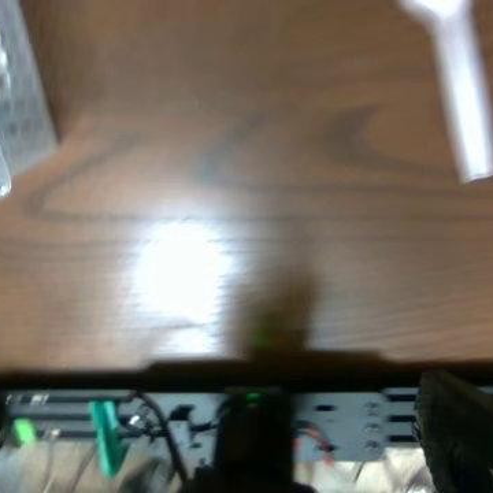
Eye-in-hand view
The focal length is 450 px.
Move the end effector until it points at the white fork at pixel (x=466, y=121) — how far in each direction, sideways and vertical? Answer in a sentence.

The move is 6.5 inches to the right and 1.1 inches up.

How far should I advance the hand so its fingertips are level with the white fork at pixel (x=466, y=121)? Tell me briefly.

8.3 inches more.

